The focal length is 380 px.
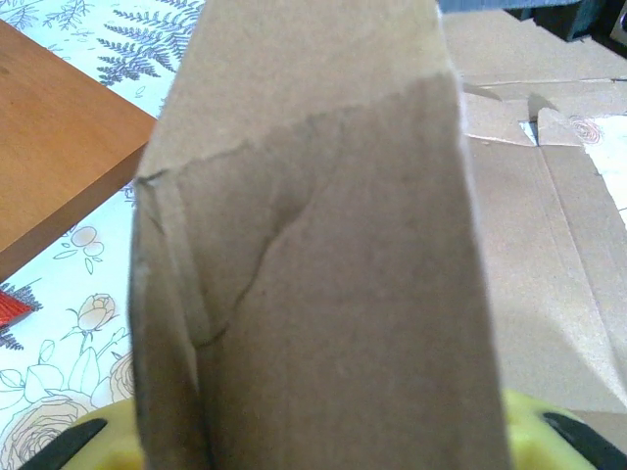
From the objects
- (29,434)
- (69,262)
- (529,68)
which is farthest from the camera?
(529,68)

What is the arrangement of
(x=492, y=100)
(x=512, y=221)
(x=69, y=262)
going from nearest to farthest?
1. (x=69, y=262)
2. (x=512, y=221)
3. (x=492, y=100)

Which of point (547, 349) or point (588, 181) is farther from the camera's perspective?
point (588, 181)

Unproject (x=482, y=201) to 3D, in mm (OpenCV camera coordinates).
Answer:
(113, -23, 259)

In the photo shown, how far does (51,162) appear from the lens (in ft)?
0.670

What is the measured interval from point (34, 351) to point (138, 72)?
7.70 inches

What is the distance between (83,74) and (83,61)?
43 millimetres

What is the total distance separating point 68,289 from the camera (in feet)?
0.622

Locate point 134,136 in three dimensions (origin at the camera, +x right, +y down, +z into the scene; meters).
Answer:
(-0.106, -0.058, 0.221)

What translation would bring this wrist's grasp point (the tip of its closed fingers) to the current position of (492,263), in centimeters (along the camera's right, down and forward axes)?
(10.7, -1.7, 14.1)

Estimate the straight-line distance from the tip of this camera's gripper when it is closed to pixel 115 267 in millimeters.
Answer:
151

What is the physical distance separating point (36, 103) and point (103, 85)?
0.038 meters

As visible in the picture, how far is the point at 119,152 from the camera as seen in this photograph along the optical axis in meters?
0.213

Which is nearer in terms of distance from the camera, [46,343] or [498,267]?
[46,343]

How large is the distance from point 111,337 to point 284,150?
0.179 m

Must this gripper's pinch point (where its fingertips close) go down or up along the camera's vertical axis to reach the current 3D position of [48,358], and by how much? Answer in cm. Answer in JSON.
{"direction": "down", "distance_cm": 2.2}

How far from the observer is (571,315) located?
0.225 meters

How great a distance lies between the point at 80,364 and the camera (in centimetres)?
17.4

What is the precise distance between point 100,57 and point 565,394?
0.366 meters

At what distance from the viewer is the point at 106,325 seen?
0.184 meters

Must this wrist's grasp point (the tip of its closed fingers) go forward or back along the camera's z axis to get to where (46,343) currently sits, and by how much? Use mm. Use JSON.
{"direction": "forward", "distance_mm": 82}

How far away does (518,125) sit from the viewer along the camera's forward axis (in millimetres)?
304

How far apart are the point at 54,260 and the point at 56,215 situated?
2.3 centimetres

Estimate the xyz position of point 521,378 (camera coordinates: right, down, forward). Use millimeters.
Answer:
(109, 76, 201)

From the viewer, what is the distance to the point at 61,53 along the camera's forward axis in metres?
0.270

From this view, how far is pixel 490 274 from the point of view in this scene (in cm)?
23.1
